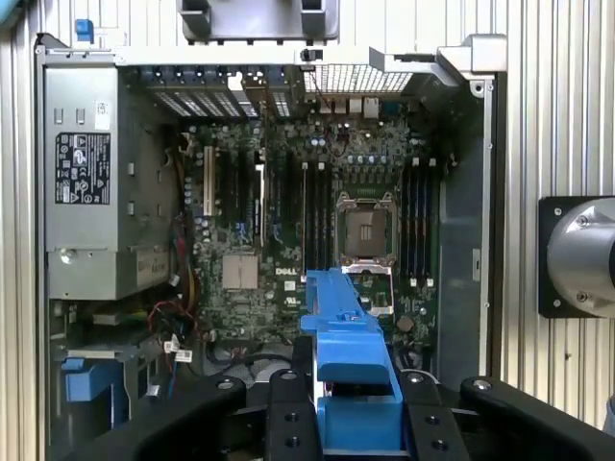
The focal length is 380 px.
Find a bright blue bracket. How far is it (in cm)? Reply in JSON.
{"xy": [351, 348], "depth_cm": 11.1}
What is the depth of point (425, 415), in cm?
9.2
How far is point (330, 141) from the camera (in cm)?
48.0
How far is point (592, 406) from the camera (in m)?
0.511
